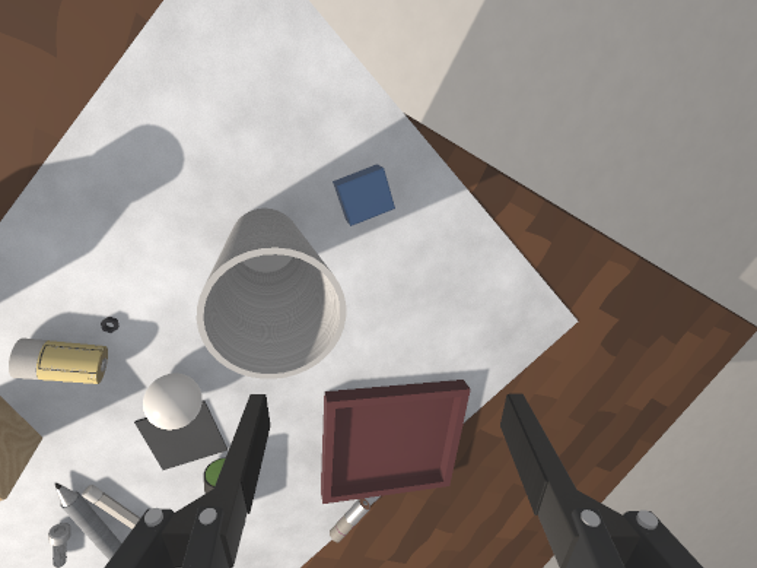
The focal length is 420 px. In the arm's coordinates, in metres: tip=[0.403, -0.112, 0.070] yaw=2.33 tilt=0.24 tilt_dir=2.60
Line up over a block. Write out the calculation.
Block: at (363, 194)
Going straight down, the gripper lands at: (321, 262)
Error right in the picture ≈ 0.027 m
Error up in the picture ≈ 0.050 m
Picture right, in the arm's axes = (cos(yaw), sin(yaw)) = (cos(2.33), sin(2.33)) = (-0.688, 0.725)
Picture up, in the arm's axes = (-sin(yaw), cos(yaw)) = (-0.725, -0.688)
Move = error right × picture right + error up × picture up = 0.027 × (-0.688, 0.725) + 0.050 × (-0.725, -0.688) = (-0.055, -0.015) m
Goal = tip + move = (0.403, -0.112) + (-0.055, -0.015) = (0.348, -0.127) m
Length of the move = √((-0.055)² + (-0.015)²) = 0.057 m
Lined up to begin with (within 0.02 m)? 0.057 ≥ 0.02, so no
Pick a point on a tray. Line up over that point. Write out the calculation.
Tray: at (391, 438)
Going straight down, the gripper lands at: (321, 262)
Error right in the picture ≈ 0.056 m
Error up in the picture ≈ -0.180 m
Picture right, in the arm's axes = (cos(yaw), sin(yaw)) = (cos(2.33), sin(2.33)) = (-0.688, 0.725)
Picture up, in the arm's axes = (-sin(yaw), cos(yaw)) = (-0.725, -0.688)
Move = error right × picture right + error up × picture up = 0.056 × (-0.688, 0.725) + (-0.180) × (-0.725, -0.688) = (0.092, 0.164) m
Goal = tip + move = (0.403, -0.112) + (0.092, 0.164) = (0.495, 0.052) m
Length of the move = √(0.092² + 0.164²) = 0.188 m
Lined up to begin with (within 0.02 m)? 0.188 ≥ 0.02, so no
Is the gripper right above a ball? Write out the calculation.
Ball: at (172, 400)
Going straight down, the gripper lands at: (321, 262)
Error right in the picture ≈ -0.112 m
Error up in the picture ≈ -0.077 m
Picture right, in the arm's axes = (cos(yaw), sin(yaw)) = (cos(2.33), sin(2.33)) = (-0.688, 0.725)
Picture up, in the arm's axes = (-sin(yaw), cos(yaw)) = (-0.725, -0.688)
Move = error right × picture right + error up × picture up = -0.112 × (-0.688, 0.725) + (-0.077) × (-0.725, -0.688) = (0.133, -0.028) m
Goal = tip + move = (0.403, -0.112) + (0.133, -0.028) = (0.536, -0.140) m
Length of the move = √(0.133² + (-0.028)²) = 0.136 m
Lined up (within 0.02 m)? 0.136 ≥ 0.02, so no
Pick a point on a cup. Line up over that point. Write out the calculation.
Cup: at (270, 300)
Going straight down, the gripper lands at: (321, 262)
Error right in the picture ≈ -0.039 m
Error up in the picture ≈ -0.006 m
Picture right, in the arm's axes = (cos(yaw), sin(yaw)) = (cos(2.33), sin(2.33)) = (-0.688, 0.725)
Picture up, in the arm's axes = (-sin(yaw), cos(yaw)) = (-0.725, -0.688)
Move = error right × picture right + error up × picture up = -0.039 × (-0.688, 0.725) + (-0.006) × (-0.725, -0.688) = (0.031, -0.024) m
Goal = tip + move = (0.403, -0.112) + (0.031, -0.024) = (0.434, -0.136) m
Length of the move = √(0.031² + (-0.024)²) = 0.039 m
Lined up to begin with (within 0.02 m)? 0.039 ≥ 0.02, so no
